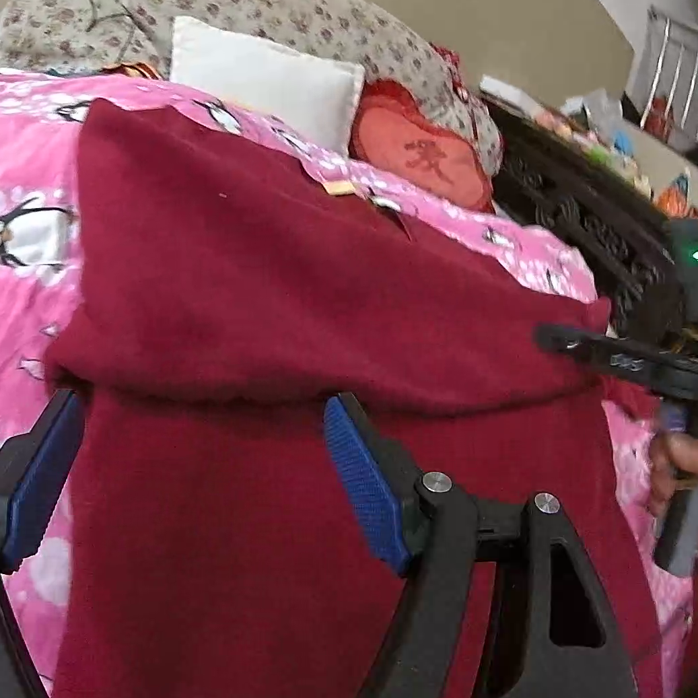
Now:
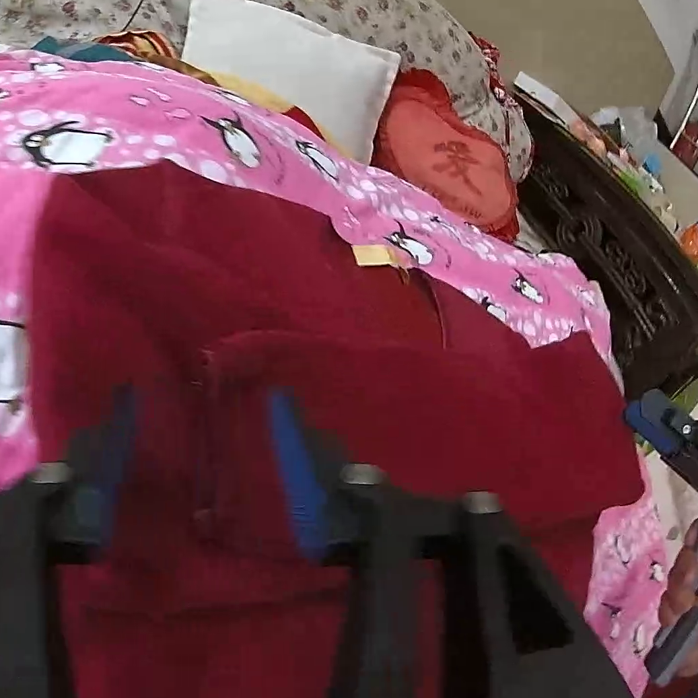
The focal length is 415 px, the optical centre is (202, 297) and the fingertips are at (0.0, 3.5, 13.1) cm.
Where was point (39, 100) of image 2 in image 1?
[63, 88]
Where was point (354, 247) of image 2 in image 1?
[324, 184]
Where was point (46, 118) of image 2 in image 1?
[71, 98]
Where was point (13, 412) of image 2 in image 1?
[56, 271]
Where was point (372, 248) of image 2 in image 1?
[340, 183]
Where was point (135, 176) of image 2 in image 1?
[147, 114]
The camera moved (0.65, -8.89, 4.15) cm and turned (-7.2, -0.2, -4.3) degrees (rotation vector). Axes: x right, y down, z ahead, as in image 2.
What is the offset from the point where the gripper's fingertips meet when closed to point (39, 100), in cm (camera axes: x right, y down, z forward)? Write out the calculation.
Match in image 1: (63, 88)
Lens distortion: too large to triangulate
Estimated depth ≈ 23.1 cm
Right of the camera ≈ -10.5 cm
Down from the camera ≈ -12.7 cm
Offset = (right, down, depth) - fingertips = (-10.5, -12.7, 23.1) - (0.0, 3.5, 13.1) = (-10.5, -16.2, 10.0) cm
Between the fingers? no
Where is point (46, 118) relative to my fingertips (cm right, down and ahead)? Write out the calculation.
Match in image 1: (71, 98)
Lens distortion: too large to triangulate
Estimated depth ≈ 22.4 cm
Right of the camera ≈ -9.5 cm
Down from the camera ≈ -11.0 cm
Offset = (right, down, depth) - fingertips = (-9.5, -11.0, 22.4) - (0.0, 3.5, 13.1) = (-9.5, -14.5, 9.3) cm
Between the fingers? no
